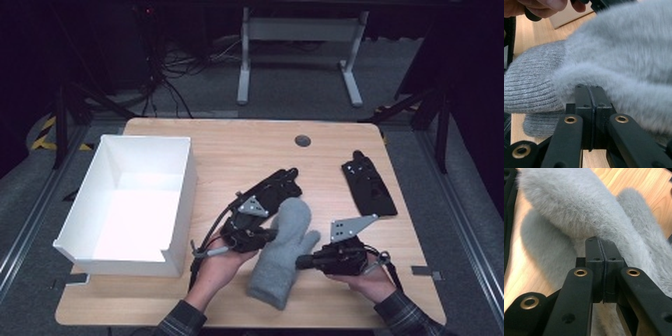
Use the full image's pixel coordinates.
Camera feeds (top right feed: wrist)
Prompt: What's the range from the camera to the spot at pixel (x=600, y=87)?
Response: 10.8 cm

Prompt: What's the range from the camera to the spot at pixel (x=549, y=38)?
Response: 30.0 cm

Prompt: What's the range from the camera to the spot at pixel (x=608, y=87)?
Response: 11.4 cm

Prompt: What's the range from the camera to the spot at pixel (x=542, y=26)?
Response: 33.4 cm

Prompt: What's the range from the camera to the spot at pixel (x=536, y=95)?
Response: 12.8 cm

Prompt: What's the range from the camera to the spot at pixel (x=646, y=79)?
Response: 12.0 cm

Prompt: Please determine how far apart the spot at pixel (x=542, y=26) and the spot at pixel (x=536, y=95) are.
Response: 25.5 cm

